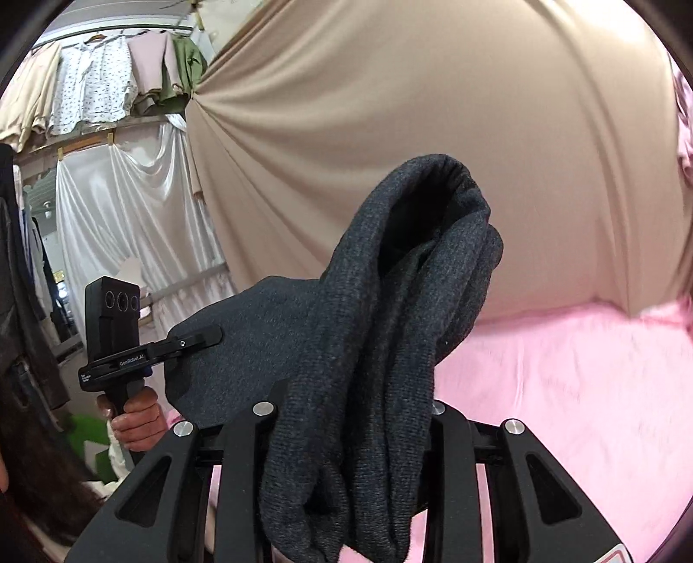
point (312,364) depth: 7.3 cm
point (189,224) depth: 99.1 cm
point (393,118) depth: 47.5 cm
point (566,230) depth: 40.5 cm
